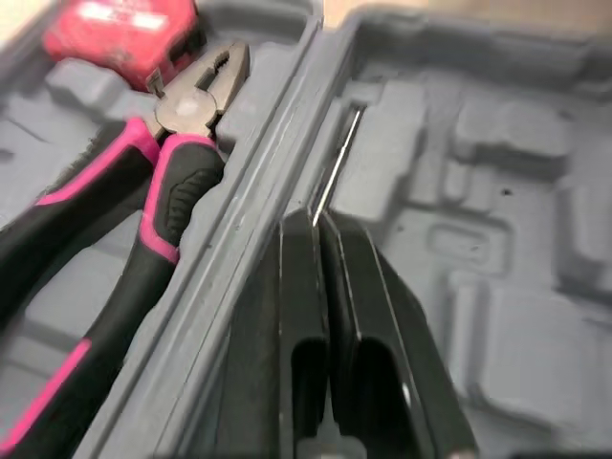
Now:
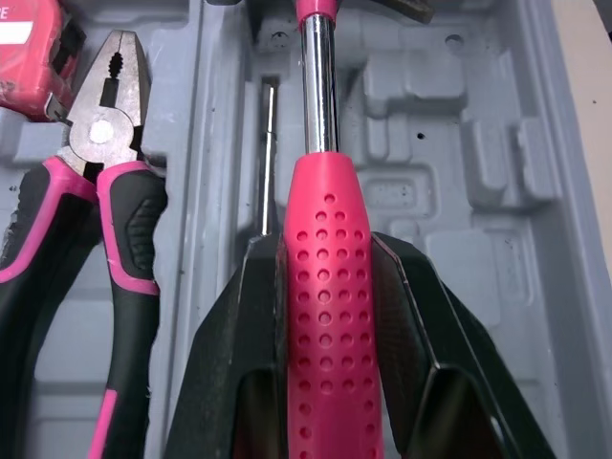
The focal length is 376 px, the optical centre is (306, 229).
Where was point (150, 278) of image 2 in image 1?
[175, 244]
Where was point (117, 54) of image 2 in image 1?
[225, 52]
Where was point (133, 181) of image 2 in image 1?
[197, 151]
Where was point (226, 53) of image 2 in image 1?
[325, 66]
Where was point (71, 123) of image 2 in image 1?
[163, 95]
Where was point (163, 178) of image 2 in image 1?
[224, 161]
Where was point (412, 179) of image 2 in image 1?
[487, 234]
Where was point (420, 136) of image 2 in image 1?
[506, 192]
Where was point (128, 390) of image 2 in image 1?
[103, 349]
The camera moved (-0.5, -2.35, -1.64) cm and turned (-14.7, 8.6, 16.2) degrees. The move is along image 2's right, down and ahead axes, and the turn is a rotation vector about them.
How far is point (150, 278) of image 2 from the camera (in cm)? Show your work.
In image 1: (175, 244)
Lens distortion: small
Without the rotation = (175, 244) rotated by (14.7, -8.6, -16.2) degrees = (103, 193)
Parallax in y = 193 - 278 = -85 px
Pixels from centre = 193 - 229 = -36 px
Depth = (focal length × move down - pixels from centre × move ahead) / parallax = (376 × (-2.35) - (-36) × (-1.64)) / (-85) = (-883.6 - 59.04) / (-85) = -942.64 / (-85) = 11.1 cm
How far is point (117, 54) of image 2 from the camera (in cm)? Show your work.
In image 1: (225, 52)
Lens distortion: small
Without the rotation = (225, 52) rotated by (14.7, -8.6, -16.2) degrees = (69, -52)
Parallax in y = -52 - 54 = -106 px
Pixels from centre = -52 - 229 = -281 px
Depth = (focal length × move down - pixels from centre × move ahead) / parallax = (376 × (-2.35) - (-281) × (-1.64)) / (-106) = (-883.6 - 460.84) / (-106) = -1344.44 / (-106) = 12.7 cm
